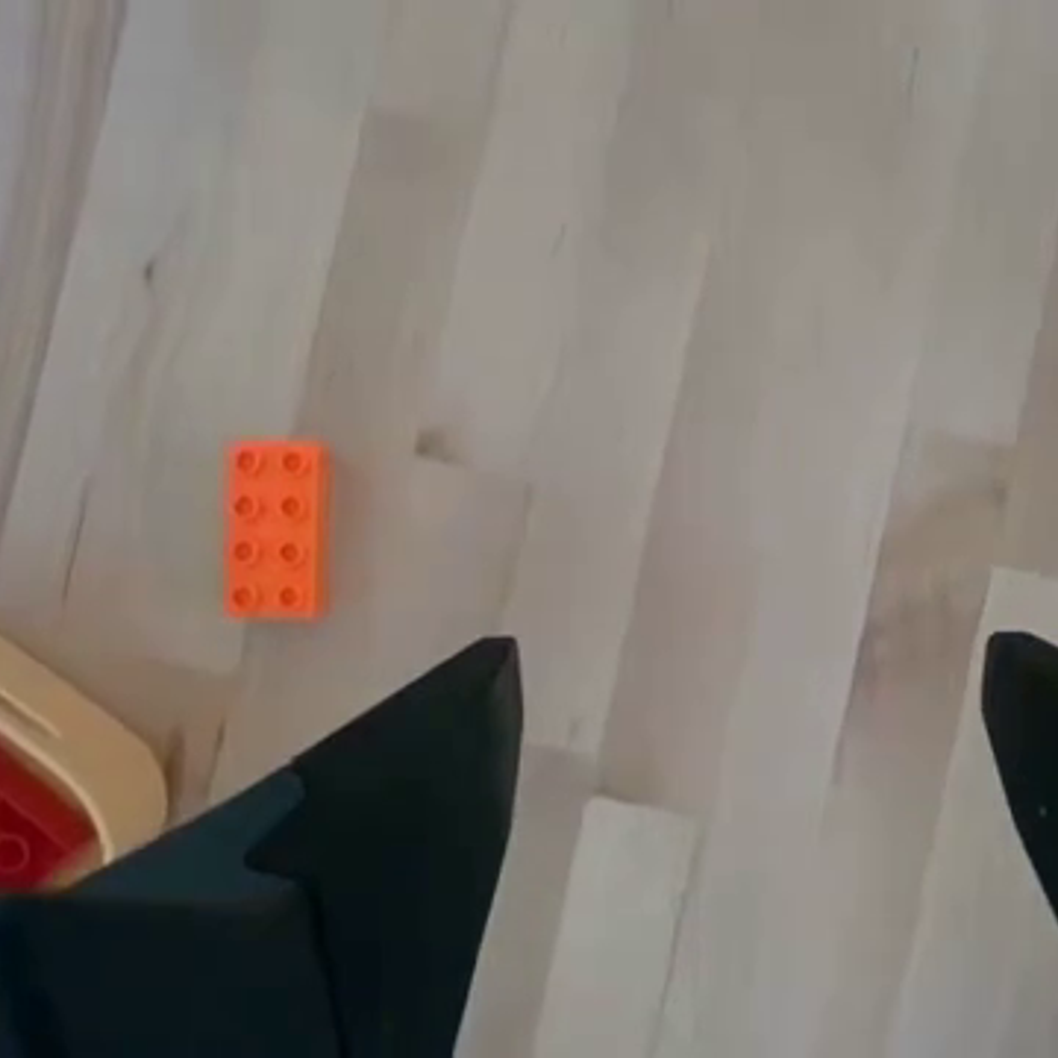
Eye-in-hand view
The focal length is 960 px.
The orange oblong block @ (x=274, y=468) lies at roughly 34.3 cm from the camera.
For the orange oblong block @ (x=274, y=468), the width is 3.4 cm.
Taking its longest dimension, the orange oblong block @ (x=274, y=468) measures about 6.4 cm.
